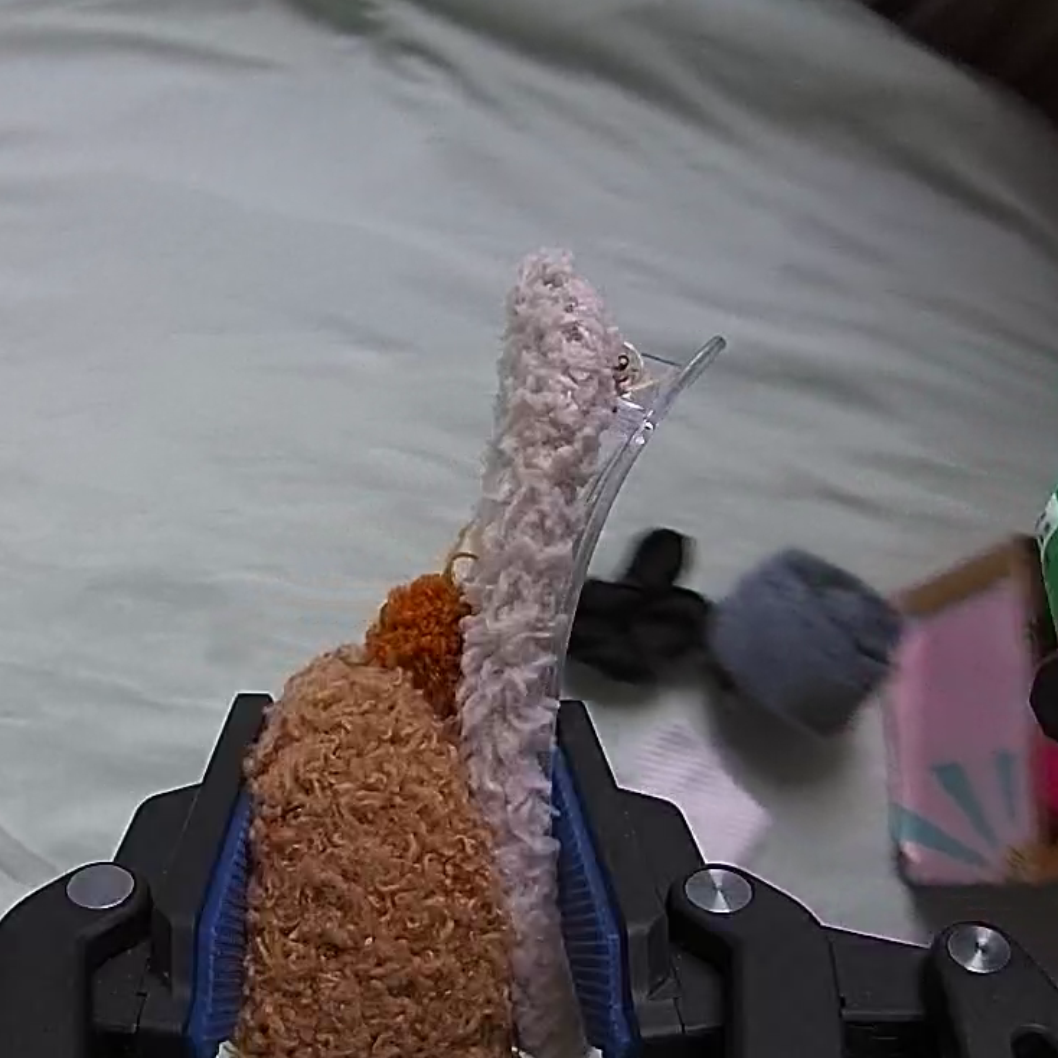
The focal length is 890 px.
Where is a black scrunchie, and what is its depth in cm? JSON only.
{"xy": [643, 606], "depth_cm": 38.5}
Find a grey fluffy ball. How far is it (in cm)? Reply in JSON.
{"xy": [802, 634], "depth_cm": 36.1}
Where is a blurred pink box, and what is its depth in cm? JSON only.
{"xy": [975, 728], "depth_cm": 36.3}
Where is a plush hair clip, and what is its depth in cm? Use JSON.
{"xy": [398, 887], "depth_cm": 8.0}
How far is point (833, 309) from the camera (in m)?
0.507
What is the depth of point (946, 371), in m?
0.514
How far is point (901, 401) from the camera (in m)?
0.494
